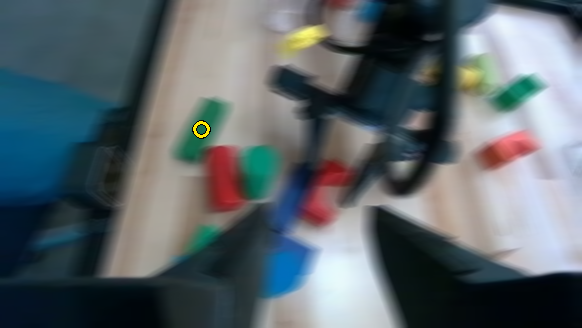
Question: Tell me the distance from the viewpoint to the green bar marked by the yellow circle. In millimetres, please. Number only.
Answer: 308

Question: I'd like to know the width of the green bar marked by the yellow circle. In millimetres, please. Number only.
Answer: 27

